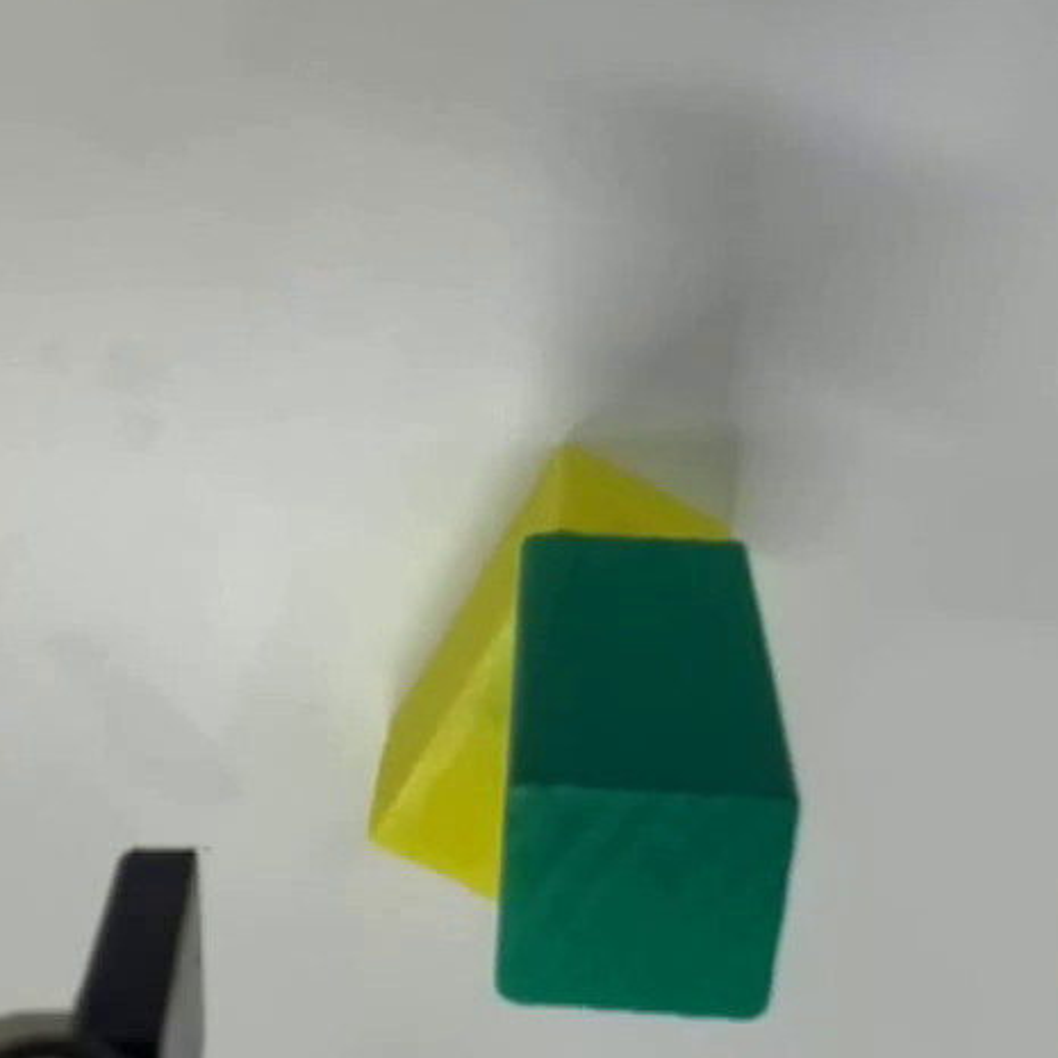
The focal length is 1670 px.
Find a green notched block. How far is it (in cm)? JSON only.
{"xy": [656, 811], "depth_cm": 16.9}
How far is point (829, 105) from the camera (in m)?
0.22
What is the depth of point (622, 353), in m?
0.24
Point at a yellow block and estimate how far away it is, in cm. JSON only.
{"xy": [444, 765], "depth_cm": 24.0}
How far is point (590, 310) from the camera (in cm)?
23.3
